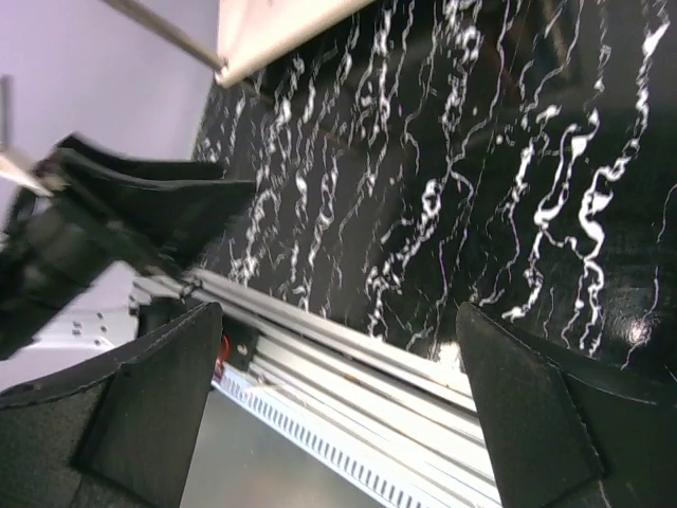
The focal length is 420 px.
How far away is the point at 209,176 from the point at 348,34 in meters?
0.391

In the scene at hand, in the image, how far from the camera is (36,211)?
27.1 cm

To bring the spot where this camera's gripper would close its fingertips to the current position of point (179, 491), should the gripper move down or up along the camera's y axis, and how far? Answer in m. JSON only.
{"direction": "down", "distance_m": 0.045}

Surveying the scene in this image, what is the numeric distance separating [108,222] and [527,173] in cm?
38.6

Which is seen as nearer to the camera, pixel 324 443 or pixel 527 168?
pixel 527 168

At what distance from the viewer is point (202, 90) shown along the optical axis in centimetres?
83.7

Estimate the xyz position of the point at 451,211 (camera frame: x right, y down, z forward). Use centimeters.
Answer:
(12.4, -5.4, 47.5)

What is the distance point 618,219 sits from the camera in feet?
1.231

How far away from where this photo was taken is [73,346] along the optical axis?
1.689 feet

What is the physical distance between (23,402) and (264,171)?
0.641 metres

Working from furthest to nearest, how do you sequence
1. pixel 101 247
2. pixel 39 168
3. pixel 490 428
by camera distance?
pixel 101 247 > pixel 39 168 > pixel 490 428

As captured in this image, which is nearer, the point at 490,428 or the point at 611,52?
the point at 490,428

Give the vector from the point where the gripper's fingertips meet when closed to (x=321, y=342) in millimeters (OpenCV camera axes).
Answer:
(-27, 94, 411)

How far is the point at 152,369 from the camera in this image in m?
0.097

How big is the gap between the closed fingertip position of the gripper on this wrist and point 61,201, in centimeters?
19.8

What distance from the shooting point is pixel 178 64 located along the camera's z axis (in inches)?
33.18

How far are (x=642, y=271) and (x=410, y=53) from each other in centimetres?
37.7

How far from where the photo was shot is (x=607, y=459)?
0.213 feet

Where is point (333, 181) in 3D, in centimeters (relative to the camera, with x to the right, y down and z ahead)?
(-1.3, -10.9, 58.8)

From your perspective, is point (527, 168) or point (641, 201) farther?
point (527, 168)

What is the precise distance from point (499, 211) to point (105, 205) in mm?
367

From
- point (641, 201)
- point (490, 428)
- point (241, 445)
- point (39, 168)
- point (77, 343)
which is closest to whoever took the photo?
point (490, 428)

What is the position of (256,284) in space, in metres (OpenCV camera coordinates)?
(-0.135, 0.040, 0.651)

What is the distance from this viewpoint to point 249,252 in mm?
673

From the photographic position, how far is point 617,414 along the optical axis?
0.204 ft

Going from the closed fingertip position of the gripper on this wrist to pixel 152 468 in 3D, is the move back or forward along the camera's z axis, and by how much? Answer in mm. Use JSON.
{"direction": "back", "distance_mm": 52}

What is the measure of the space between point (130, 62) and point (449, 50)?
0.607 meters
